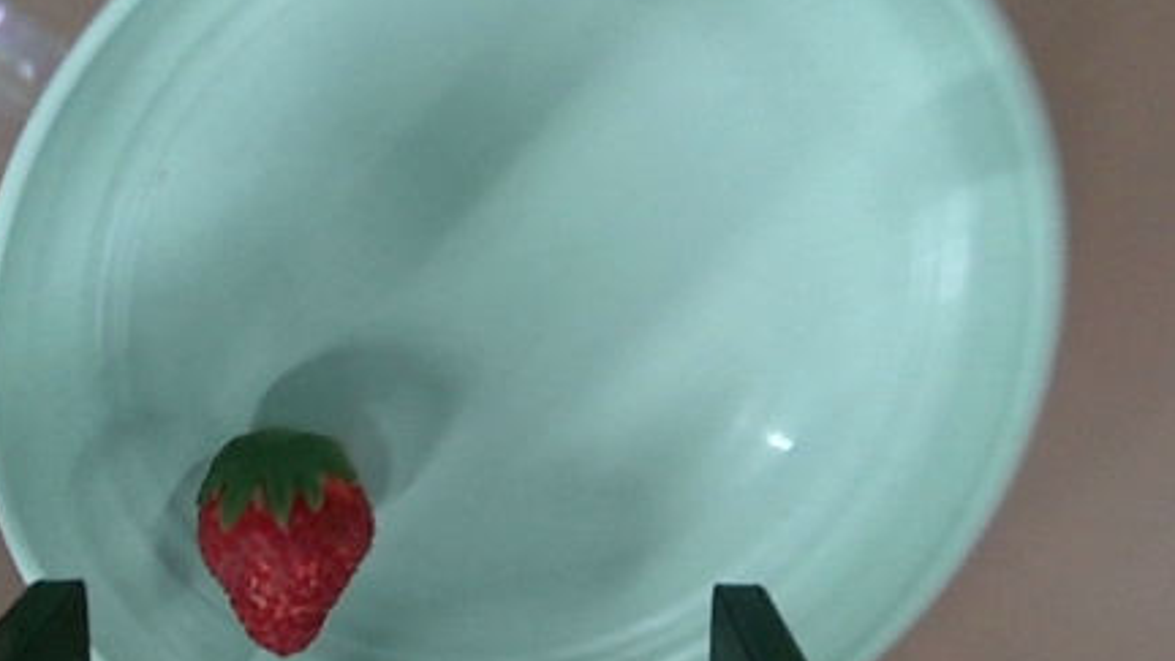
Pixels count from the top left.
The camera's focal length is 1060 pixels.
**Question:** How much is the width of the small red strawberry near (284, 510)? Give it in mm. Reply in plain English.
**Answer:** The small red strawberry near (284, 510) measures 29 mm across.

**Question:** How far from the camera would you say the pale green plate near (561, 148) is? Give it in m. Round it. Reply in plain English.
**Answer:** From where the picture was taken, the pale green plate near (561, 148) is about 0.20 m away.

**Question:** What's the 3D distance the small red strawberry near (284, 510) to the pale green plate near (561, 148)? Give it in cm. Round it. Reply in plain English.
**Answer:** The Euclidean distance from the small red strawberry near (284, 510) to the pale green plate near (561, 148) measures 8 cm.

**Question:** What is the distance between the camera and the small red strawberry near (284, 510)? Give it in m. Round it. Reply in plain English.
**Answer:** The estimated depth of the small red strawberry near (284, 510) from the camera is 0.18 m.

